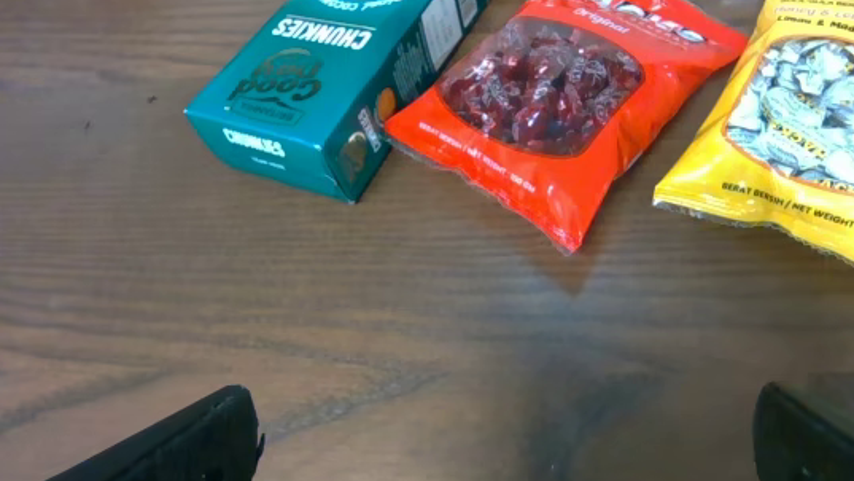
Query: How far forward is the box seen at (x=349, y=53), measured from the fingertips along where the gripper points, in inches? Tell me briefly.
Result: Around 6.9 inches to go.
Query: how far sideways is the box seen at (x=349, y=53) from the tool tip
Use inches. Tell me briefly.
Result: 2.7 inches left, more or less.
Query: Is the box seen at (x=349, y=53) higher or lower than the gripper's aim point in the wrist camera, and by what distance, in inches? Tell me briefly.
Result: You need 1.9 inches up.
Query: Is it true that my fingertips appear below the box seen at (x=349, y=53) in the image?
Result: Yes.
